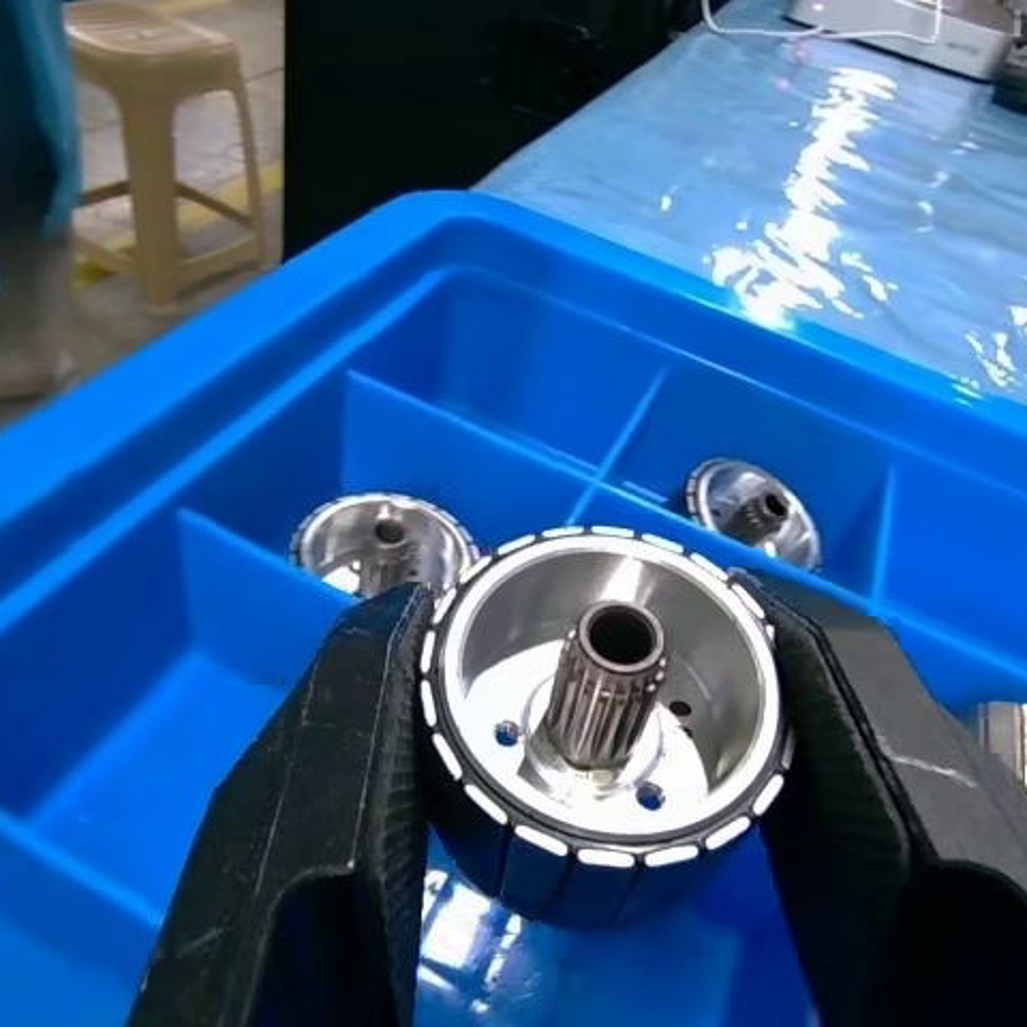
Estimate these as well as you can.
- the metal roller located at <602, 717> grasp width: 3.3 cm
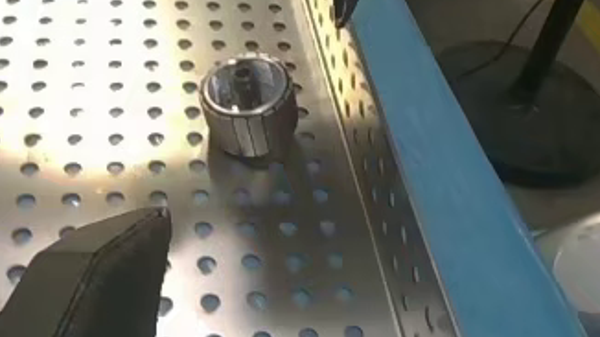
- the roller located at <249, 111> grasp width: 3.3 cm
